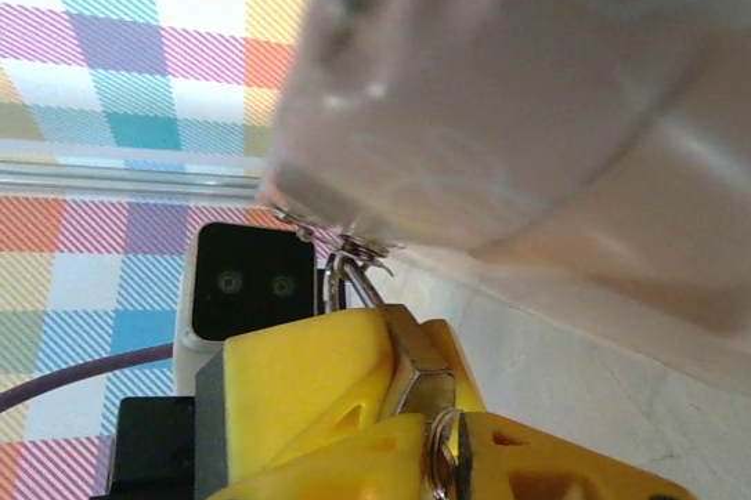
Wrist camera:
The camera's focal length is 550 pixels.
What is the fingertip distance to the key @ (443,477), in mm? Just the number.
6
